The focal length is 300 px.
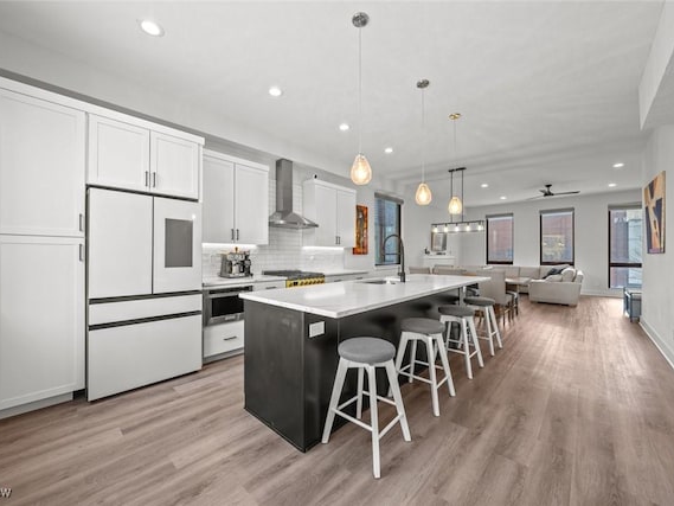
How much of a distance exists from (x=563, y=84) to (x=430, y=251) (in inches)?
254

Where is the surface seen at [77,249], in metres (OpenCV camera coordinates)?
(-2.07, -0.03, 2.32)

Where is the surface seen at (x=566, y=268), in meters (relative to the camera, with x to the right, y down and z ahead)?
(5.77, 0.39, 7.90)

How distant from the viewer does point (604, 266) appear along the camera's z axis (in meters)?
8.68

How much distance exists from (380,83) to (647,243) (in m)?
4.31

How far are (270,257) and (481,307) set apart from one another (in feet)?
9.79

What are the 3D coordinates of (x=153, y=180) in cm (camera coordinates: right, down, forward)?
(-171, -67, 274)

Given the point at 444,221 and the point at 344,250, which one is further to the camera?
the point at 444,221

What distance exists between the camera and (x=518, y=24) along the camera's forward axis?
7.46 ft

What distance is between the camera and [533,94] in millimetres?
3298

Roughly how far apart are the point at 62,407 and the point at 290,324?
2034mm

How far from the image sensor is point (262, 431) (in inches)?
80.0

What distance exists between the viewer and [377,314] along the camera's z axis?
8.10 ft

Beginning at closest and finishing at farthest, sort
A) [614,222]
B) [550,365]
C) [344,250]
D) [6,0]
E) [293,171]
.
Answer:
[6,0]
[550,365]
[293,171]
[344,250]
[614,222]

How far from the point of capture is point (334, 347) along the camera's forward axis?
2046 millimetres

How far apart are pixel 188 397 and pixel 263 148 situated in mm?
3231

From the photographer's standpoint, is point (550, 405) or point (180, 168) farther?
point (180, 168)

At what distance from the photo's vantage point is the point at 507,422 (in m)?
2.21

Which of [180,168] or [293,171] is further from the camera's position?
[293,171]

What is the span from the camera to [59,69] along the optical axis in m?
2.53

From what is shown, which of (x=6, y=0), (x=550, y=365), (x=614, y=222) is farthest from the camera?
(x=614, y=222)

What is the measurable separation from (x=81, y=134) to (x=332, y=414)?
2.85 meters

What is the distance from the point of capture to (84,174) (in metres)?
2.36
